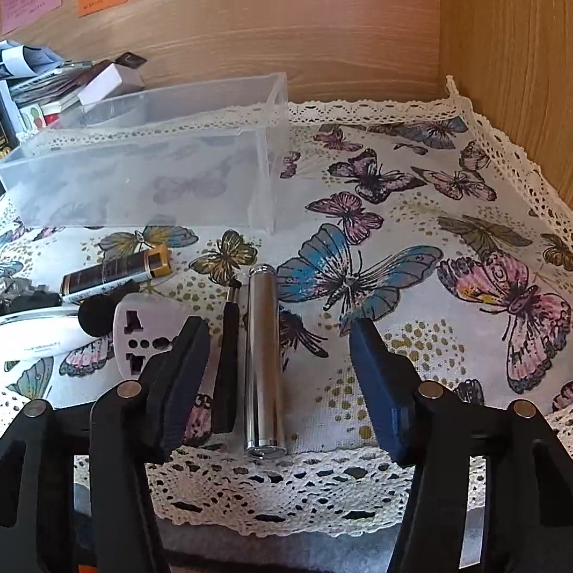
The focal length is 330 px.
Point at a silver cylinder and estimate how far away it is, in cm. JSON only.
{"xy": [263, 392], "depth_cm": 12.0}
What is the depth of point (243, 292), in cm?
18.5
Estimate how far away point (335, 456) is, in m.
0.106
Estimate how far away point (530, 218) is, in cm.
20.6
